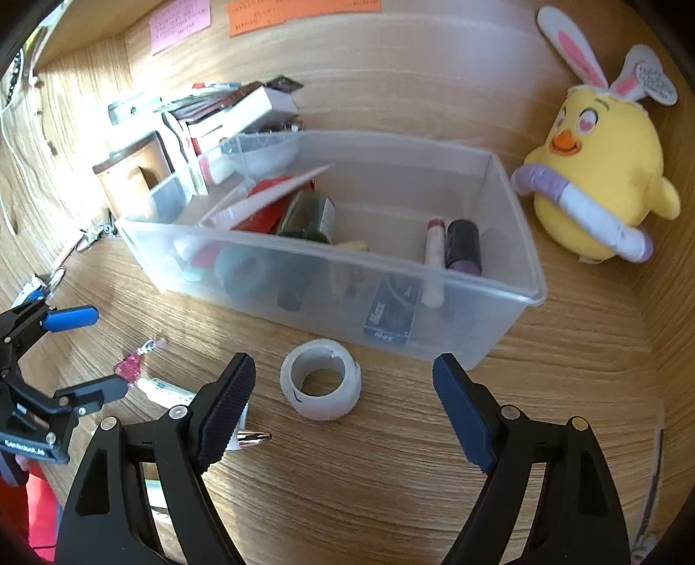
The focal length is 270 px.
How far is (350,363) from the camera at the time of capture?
125 mm

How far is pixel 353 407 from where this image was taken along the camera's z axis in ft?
0.434

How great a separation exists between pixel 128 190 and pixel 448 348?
322mm

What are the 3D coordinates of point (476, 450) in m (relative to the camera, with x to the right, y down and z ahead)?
(0.041, 0.049, 0.063)

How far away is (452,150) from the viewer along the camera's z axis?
0.609 ft

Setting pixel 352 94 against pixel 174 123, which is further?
pixel 352 94

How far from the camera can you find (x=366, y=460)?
0.369ft

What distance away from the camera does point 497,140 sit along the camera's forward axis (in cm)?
25.2

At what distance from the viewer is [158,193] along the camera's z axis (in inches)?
6.65

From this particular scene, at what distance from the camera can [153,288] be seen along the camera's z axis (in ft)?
0.664

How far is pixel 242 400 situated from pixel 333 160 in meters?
0.213

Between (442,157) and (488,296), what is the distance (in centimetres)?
15.5

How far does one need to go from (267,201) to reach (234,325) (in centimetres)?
9.7

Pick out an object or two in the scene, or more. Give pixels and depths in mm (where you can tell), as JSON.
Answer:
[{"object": "yellow plush chick", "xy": [604, 187]}, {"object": "clear plastic bin", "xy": [500, 300]}, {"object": "white tape roll", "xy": [322, 378], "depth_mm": 145}]

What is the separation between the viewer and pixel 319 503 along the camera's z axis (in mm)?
98

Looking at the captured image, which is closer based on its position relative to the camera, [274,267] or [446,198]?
[274,267]

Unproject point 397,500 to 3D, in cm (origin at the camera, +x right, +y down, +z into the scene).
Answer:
(2.6, 10.1, 9.7)

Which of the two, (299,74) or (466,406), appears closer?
(466,406)
